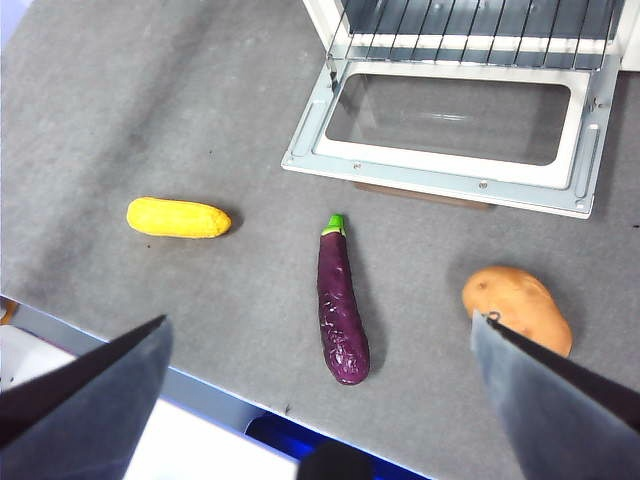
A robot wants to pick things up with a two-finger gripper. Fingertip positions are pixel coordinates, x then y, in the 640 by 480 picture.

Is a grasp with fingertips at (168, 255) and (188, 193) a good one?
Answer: Yes

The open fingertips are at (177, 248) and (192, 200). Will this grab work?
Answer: Yes

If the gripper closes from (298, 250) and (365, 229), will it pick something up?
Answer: No

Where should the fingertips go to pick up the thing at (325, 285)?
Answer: [[313, 302], [366, 287]]

